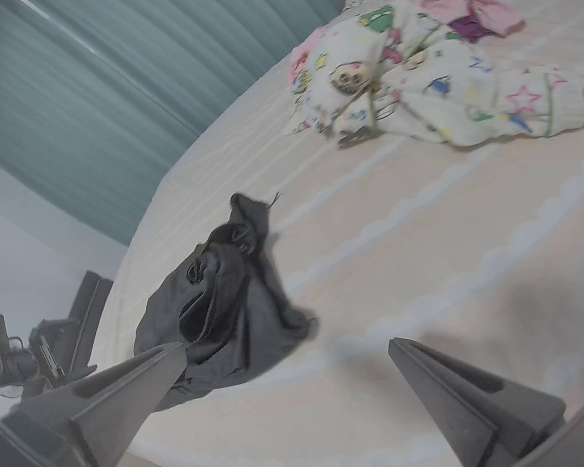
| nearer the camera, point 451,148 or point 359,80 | point 451,148 |
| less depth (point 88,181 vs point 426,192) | point 426,192 |
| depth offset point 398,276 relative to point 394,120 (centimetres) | -6.1 |
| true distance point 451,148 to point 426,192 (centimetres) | 5.4 |
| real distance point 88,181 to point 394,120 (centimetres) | 242.9 |
